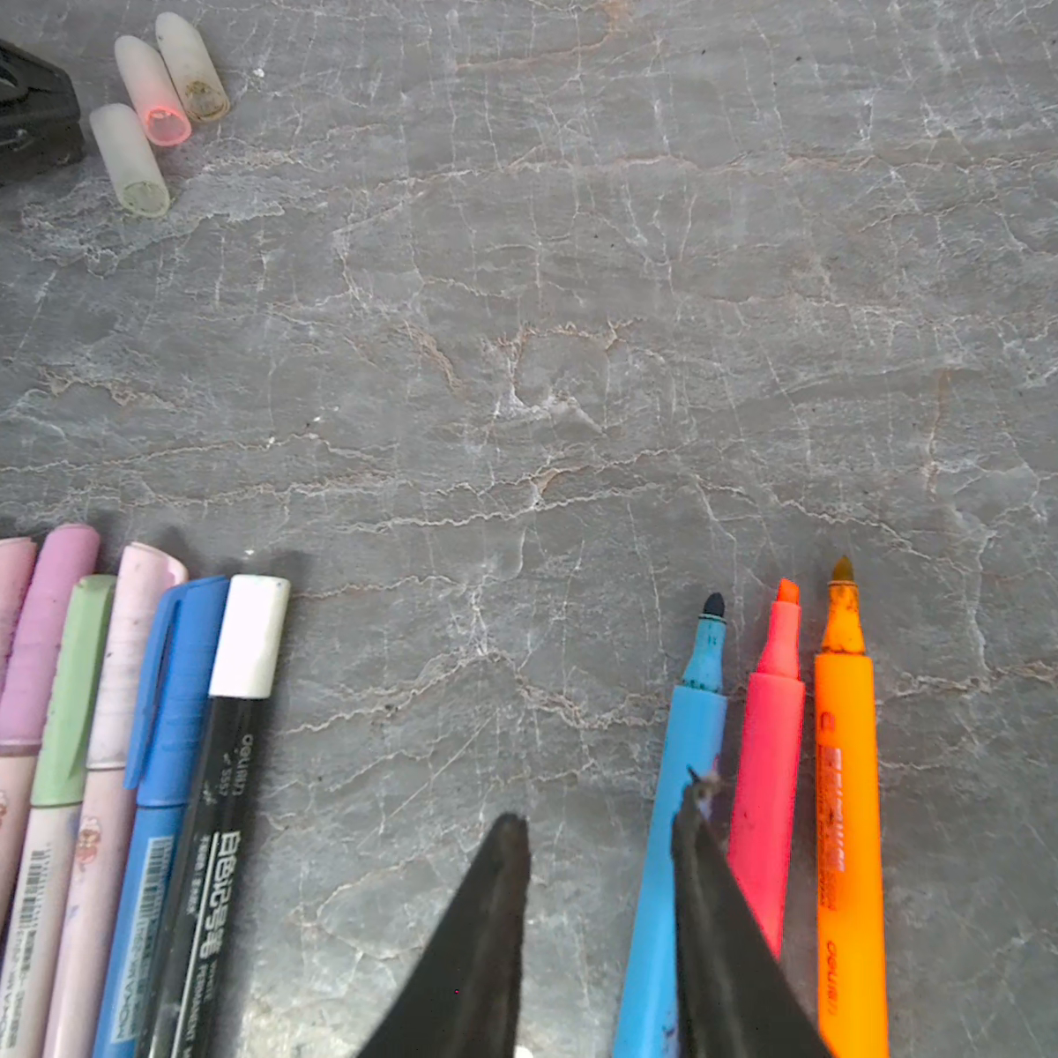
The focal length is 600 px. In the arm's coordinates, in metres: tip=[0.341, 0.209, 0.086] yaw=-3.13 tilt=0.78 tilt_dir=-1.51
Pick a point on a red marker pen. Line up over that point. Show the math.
Red marker pen: at (763, 802)
Going straight down, the gripper lands at: (603, 799)
Gap right in the image ≈ 0.041 m
Gap up in the image ≈ 0.002 m
Image right, in the arm's axes = (cos(yaw), sin(yaw)) = (cos(-3.13), sin(-3.13)) = (-1.000, -0.012)
Image up, in the arm's axes = (-sin(yaw), cos(yaw)) = (0.012, -1.000)
Move = gap right × image right + gap up × image up = 0.041 × (-1.000, -0.012) + 0.002 × (0.012, -1.000) = (-0.041, -0.002) m
Goal = tip + move = (0.341, 0.209) + (-0.041, -0.002) = (0.300, 0.207) m
Length of the move = √((-0.041)² + (-0.002)²) = 0.041 m
Lined up to begin with (within 0.02 m)? 0.041 ≥ 0.02, so no
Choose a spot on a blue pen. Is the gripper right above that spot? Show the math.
Blue pen: at (194, 604)
Going straight down, the gripper lands at: (603, 799)
Gap right in the image ≈ -0.115 m
Gap up in the image ≈ 0.047 m
Image right, in the arm's axes = (cos(yaw), sin(yaw)) = (cos(-3.13), sin(-3.13)) = (-1.000, -0.012)
Image up, in the arm's axes = (-sin(yaw), cos(yaw)) = (0.012, -1.000)
Move = gap right × image right + gap up × image up = -0.115 × (-1.000, -0.012) + 0.047 × (0.012, -1.000) = (0.116, -0.046) m
Goal = tip + move = (0.341, 0.209) + (0.116, -0.046) = (0.457, 0.163) m
Length of the move = √(0.116² + (-0.046)²) = 0.125 m
Lined up (within 0.02 m)? 0.125 ≥ 0.02, so no
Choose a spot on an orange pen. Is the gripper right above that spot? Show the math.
Orange pen: at (846, 718)
Going straight down, the gripper lands at: (603, 799)
Gap right in the image ≈ 0.064 m
Gap up in the image ≈ 0.020 m
Image right, in the arm's axes = (cos(yaw), sin(yaw)) = (cos(-3.13), sin(-3.13)) = (-1.000, -0.012)
Image up, in the arm's axes = (-sin(yaw), cos(yaw)) = (0.012, -1.000)
Move = gap right × image right + gap up × image up = 0.064 × (-1.000, -0.012) + 0.020 × (0.012, -1.000) = (-0.064, -0.021) m
Goal = tip + move = (0.341, 0.209) + (-0.064, -0.021) = (0.277, 0.188) m
Length of the move = √((-0.064)² + (-0.021)²) = 0.067 m
Lined up (within 0.02 m)? 0.067 ≥ 0.02, so no
